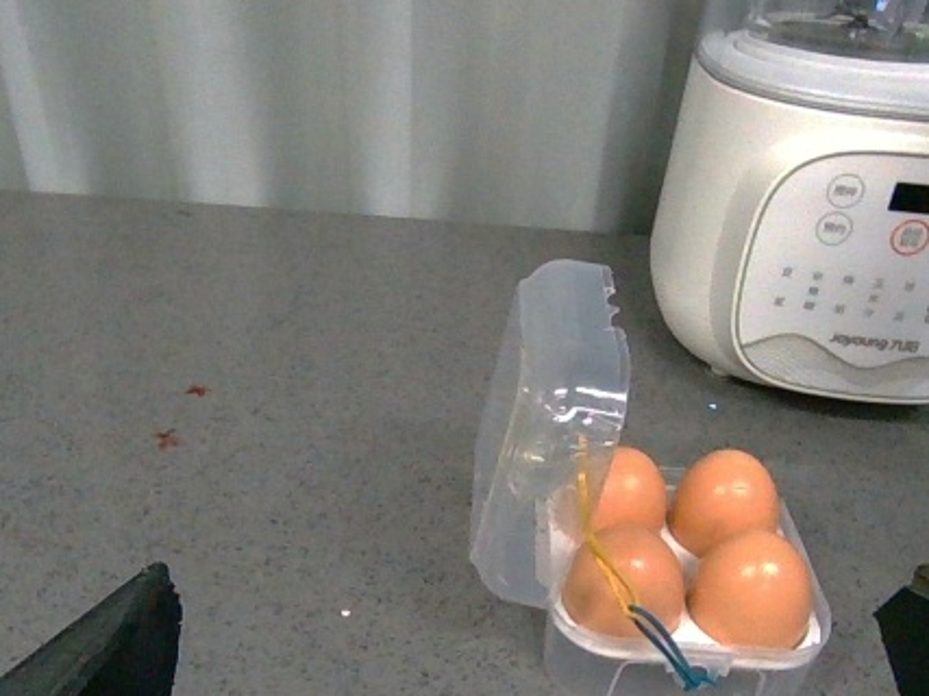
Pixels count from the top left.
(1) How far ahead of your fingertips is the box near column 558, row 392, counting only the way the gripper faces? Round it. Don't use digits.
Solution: Fourteen centimetres.
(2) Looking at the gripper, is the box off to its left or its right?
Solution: Right.
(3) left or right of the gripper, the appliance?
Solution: Right.
